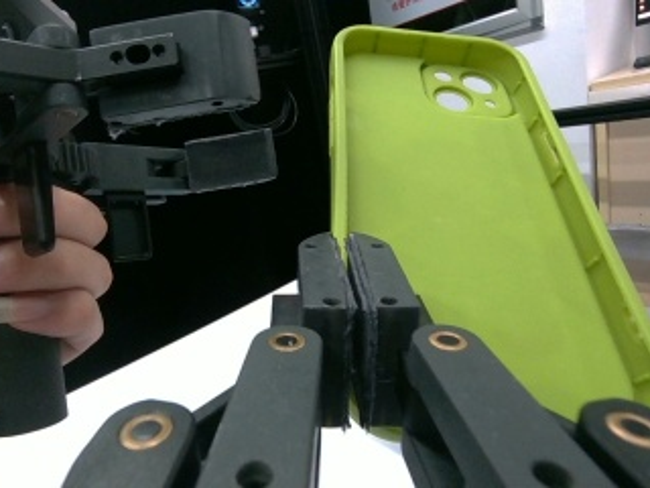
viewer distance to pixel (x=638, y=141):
4.1 ft
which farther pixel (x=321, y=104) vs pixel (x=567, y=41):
pixel (x=321, y=104)
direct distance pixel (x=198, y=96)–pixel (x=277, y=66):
4.7 ft
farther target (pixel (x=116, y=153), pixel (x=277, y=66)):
pixel (x=277, y=66)
